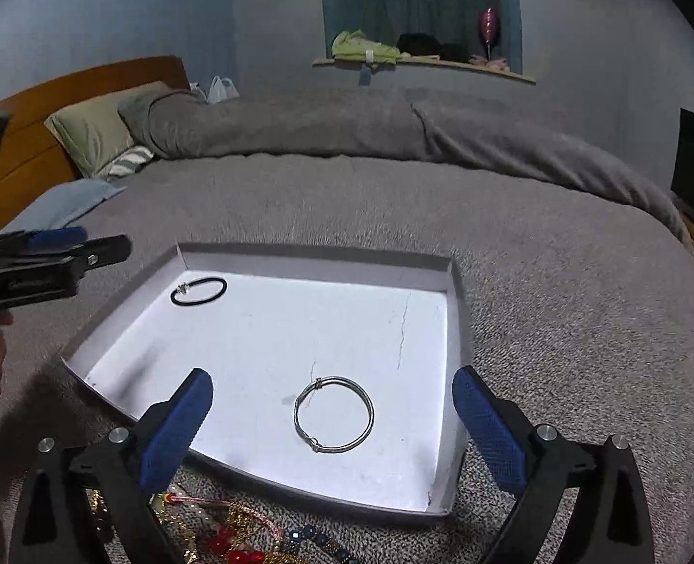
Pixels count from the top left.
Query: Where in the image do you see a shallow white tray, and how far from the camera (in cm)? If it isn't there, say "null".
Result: [456, 311], 20.4 centimeters
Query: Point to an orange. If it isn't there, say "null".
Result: null
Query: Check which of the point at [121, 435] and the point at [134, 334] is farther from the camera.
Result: the point at [134, 334]
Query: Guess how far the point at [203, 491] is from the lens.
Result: 12.1 centimeters
